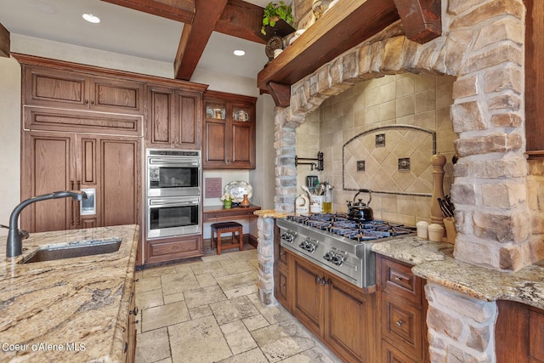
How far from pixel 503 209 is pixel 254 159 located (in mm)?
3662

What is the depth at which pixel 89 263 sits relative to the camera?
1.21m

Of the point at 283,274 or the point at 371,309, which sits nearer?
the point at 371,309

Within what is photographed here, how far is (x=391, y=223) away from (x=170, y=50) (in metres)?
3.47

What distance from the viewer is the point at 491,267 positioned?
3.31 feet

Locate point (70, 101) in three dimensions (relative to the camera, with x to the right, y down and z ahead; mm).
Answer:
(-2465, -980, 3049)

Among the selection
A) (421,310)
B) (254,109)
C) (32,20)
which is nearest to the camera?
(421,310)

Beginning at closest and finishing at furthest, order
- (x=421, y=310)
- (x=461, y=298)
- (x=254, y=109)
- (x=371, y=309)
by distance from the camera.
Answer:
(x=461, y=298) < (x=421, y=310) < (x=371, y=309) < (x=254, y=109)

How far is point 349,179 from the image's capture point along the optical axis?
2566 millimetres

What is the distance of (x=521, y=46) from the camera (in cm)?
101

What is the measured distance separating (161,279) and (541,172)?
3540 millimetres

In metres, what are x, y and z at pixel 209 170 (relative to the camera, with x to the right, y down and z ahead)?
(-1.12, -0.20, 4.46)

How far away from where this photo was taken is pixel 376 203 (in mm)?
2297

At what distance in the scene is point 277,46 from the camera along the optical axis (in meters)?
2.38

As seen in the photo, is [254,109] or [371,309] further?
[254,109]

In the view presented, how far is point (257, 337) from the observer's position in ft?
6.71

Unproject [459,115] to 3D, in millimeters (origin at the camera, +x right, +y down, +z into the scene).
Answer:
(827, -292, 1097)

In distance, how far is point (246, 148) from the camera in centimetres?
434

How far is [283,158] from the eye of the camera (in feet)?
8.57

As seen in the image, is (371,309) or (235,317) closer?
(371,309)

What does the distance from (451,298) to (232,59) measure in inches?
149

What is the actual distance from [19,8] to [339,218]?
12.6 ft

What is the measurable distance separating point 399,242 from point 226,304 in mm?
1861
